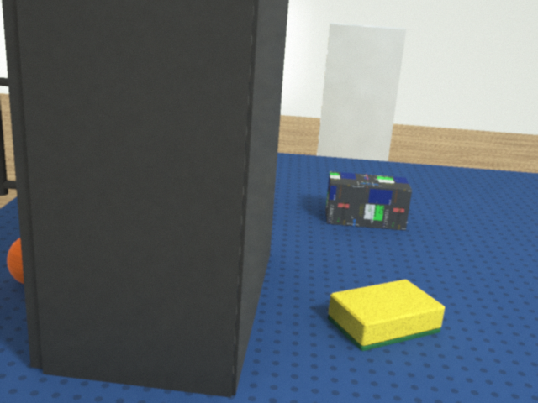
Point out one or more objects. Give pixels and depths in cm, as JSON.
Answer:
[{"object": "sponge", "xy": [385, 314], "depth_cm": 67.1}]

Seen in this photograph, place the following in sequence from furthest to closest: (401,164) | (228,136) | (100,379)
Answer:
(401,164), (100,379), (228,136)

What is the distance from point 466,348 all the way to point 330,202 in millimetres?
371

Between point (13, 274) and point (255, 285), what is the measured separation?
29.5 cm

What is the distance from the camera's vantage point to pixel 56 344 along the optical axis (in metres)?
0.57

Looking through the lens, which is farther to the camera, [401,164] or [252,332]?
[401,164]

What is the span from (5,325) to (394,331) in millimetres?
427

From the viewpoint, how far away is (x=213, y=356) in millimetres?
561

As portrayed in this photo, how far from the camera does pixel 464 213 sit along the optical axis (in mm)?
1098

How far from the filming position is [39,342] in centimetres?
58.1

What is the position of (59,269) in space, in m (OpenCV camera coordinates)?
(-0.189, 0.062, 0.547)

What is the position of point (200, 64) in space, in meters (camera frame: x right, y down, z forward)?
(-0.053, -0.107, 0.471)

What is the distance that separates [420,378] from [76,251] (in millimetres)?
365

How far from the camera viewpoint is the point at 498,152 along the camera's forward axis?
15.157 feet

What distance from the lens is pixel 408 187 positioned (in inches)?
38.78

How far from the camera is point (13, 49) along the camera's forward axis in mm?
487

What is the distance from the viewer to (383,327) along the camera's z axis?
26.07 inches

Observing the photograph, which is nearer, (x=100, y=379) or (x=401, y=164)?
(x=100, y=379)
